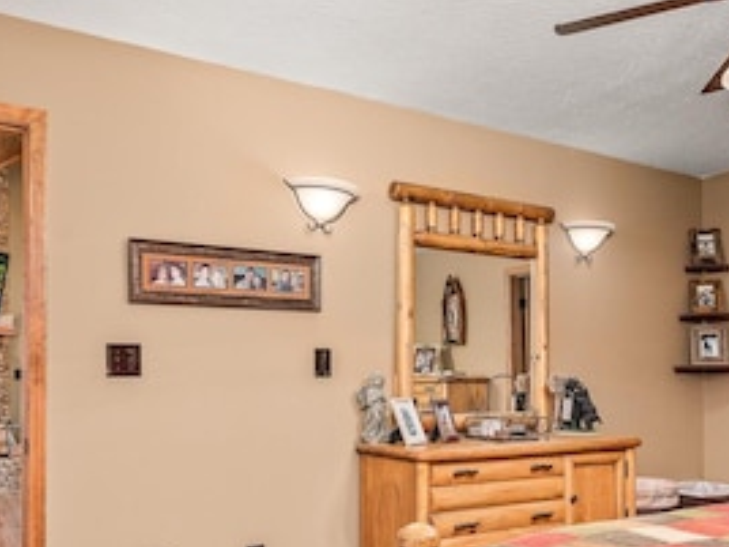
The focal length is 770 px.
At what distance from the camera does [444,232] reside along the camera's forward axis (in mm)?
3798

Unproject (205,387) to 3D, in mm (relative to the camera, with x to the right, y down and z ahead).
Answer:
(-636, 475, 3124)

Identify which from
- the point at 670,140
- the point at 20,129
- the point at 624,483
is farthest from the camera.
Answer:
the point at 670,140

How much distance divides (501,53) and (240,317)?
150 centimetres

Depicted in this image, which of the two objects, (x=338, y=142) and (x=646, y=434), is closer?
(x=338, y=142)

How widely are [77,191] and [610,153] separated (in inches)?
115

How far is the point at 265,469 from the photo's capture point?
10.5ft

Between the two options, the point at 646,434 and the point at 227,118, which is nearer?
the point at 227,118

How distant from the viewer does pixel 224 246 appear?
3.24 m

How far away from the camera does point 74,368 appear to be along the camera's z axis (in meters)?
2.87

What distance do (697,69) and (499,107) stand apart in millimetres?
889

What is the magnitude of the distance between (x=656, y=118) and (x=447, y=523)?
2261 mm

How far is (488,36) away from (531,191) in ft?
4.27

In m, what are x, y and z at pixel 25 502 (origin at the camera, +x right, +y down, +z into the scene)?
(-1.19, 0.82, 2.72)

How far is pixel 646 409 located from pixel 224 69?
3003 millimetres

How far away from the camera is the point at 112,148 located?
306cm

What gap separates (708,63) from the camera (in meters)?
3.24

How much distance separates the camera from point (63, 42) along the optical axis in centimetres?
301

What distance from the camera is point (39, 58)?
9.71 ft

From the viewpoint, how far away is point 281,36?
3.06 meters

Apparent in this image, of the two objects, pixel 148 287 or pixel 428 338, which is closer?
pixel 148 287

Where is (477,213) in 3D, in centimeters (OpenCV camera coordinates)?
(58, -28, 391)

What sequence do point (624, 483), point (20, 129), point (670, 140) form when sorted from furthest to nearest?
point (670, 140), point (624, 483), point (20, 129)
